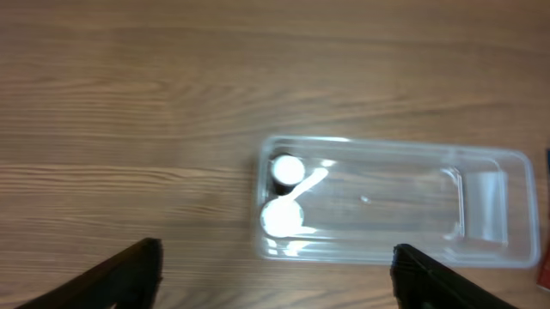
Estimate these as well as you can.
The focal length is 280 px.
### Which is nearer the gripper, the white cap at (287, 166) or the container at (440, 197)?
The white cap.

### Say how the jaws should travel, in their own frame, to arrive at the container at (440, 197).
24.4 cm right / 16.6 cm down / 27.3 cm forward.

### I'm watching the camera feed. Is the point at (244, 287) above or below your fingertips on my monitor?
Below.

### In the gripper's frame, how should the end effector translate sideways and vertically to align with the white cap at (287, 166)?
1.2 cm right / 6.1 cm down.

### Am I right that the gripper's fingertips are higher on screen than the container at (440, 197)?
No.

